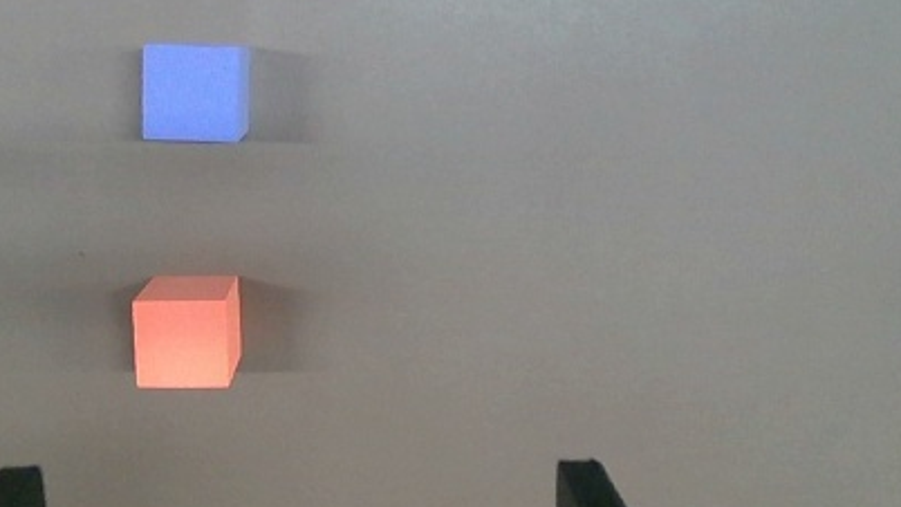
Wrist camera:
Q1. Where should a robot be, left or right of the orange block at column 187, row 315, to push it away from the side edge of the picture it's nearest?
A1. Left

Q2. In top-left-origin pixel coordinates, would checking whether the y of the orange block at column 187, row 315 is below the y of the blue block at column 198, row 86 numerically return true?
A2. No

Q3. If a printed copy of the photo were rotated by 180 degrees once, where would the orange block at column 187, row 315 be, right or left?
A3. Right

